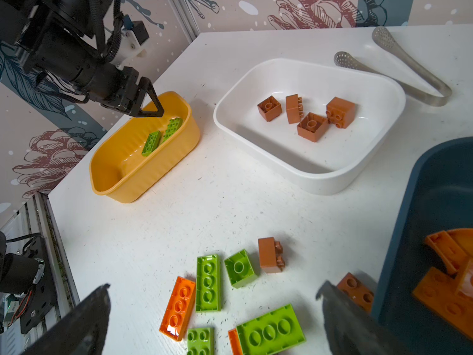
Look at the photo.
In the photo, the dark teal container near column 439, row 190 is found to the right of the gripper.
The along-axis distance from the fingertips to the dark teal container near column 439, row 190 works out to 13.1 centimeters.
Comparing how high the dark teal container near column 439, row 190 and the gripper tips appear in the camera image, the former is higher.
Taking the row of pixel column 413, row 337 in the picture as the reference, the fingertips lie above it.
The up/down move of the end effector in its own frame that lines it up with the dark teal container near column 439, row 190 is 3.0 centimeters down.
